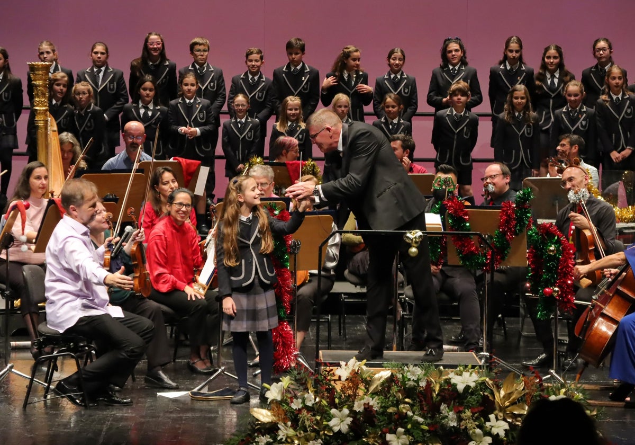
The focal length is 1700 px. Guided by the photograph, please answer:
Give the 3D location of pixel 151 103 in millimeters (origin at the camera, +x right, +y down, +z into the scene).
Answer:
(-1697, -1220, 17361)

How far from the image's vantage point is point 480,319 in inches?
540

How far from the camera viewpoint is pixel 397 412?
741 cm

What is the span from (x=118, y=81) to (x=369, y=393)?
10.8 metres

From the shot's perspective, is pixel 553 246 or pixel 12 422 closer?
pixel 12 422

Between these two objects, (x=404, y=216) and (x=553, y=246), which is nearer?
(x=404, y=216)

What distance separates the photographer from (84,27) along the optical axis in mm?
21460

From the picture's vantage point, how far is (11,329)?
1407cm

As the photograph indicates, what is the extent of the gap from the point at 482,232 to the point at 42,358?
363cm

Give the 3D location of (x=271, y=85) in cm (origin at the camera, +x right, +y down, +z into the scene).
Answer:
(-49, -147, 1828)

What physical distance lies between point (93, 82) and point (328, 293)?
5531 mm

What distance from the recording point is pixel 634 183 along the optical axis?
1607 centimetres

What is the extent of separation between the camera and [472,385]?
764 centimetres

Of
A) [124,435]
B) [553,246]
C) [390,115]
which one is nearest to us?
[124,435]

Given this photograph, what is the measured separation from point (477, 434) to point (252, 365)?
5.14m

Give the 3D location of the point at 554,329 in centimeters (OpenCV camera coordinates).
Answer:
(162, 73, 1155)

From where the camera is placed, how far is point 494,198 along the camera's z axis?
14.1 meters

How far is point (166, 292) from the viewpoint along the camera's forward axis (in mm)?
12027

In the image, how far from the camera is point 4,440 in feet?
29.9

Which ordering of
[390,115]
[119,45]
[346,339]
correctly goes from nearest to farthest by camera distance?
[346,339], [390,115], [119,45]

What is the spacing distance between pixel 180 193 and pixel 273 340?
154 centimetres

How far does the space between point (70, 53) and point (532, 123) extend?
265 inches

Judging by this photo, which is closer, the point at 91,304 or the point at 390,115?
the point at 91,304
